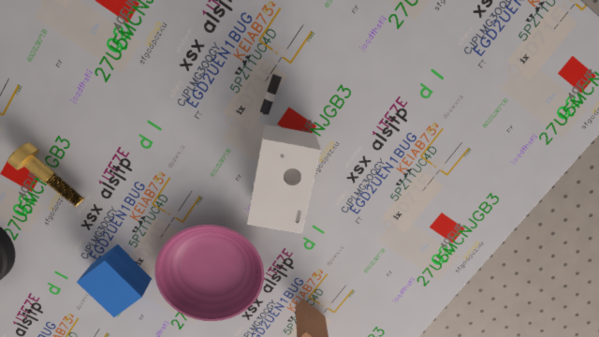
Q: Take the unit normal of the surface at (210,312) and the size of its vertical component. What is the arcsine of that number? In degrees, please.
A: 40 degrees.
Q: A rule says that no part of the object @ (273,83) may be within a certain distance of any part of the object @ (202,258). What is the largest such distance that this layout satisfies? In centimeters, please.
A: 13.7 centimeters.
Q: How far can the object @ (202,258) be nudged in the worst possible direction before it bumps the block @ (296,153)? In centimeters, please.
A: 3.4 centimeters.
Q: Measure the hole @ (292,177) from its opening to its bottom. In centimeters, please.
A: 1.0 centimeters.
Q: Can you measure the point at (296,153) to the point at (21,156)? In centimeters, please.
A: 29.5 centimeters.
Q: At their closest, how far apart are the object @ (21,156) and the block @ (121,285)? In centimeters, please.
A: 6.5 centimeters.
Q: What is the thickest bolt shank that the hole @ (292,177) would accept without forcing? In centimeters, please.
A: 1.8 centimeters.
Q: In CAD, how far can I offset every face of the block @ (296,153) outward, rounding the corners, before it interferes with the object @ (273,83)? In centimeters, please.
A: 1.2 centimeters.
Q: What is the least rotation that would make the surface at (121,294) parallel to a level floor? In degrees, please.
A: 0 degrees.
